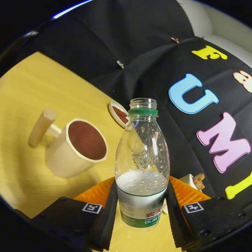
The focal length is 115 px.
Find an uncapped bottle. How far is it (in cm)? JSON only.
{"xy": [142, 164], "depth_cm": 9.9}
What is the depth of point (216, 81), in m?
0.695
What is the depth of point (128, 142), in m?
0.105
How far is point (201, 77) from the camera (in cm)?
74.7
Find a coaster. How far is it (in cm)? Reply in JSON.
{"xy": [119, 113], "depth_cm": 62.0}
